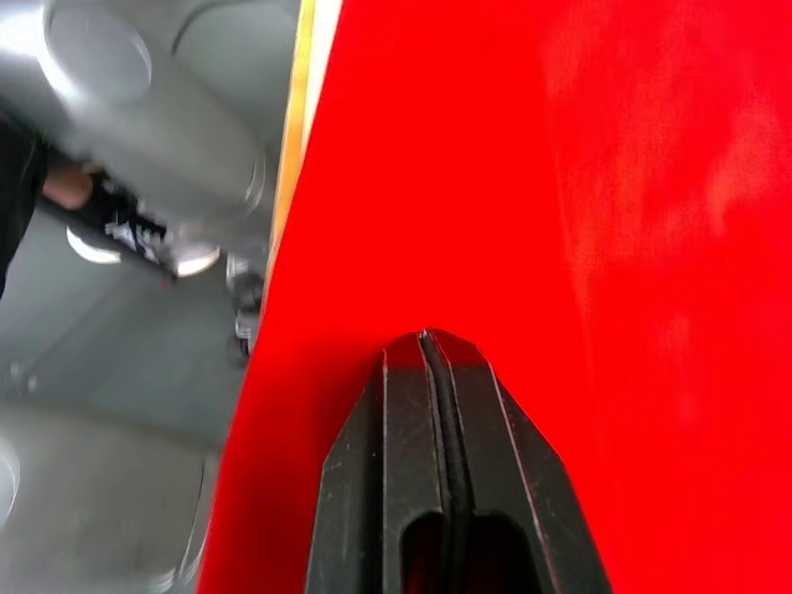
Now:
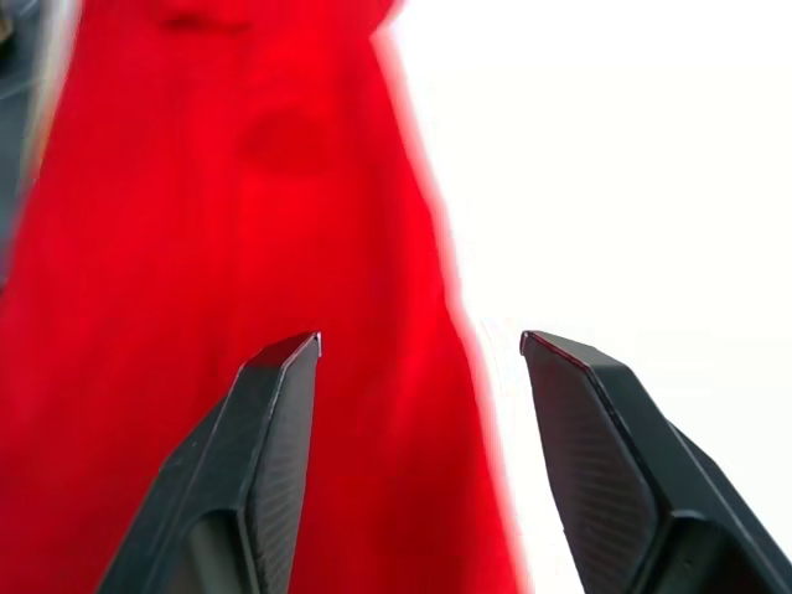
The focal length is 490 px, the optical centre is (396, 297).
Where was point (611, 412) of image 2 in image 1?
on the gripper
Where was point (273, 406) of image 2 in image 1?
on the gripper
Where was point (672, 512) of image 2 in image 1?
on the gripper
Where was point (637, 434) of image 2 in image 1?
on the gripper
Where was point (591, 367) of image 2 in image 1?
on the gripper
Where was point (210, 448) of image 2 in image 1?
on the gripper
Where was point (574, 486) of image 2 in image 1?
on the gripper
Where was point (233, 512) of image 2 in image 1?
on the gripper
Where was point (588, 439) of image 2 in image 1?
on the gripper
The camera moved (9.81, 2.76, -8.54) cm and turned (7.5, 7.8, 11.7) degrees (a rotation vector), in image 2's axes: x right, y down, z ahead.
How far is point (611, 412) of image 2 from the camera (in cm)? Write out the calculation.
In image 1: it moves with the camera, so can't triangulate
Depth by eye: about 6.7 cm
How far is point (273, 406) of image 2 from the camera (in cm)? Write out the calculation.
In image 1: it moves with the camera, so can't triangulate
Depth by eye: about 6.8 cm
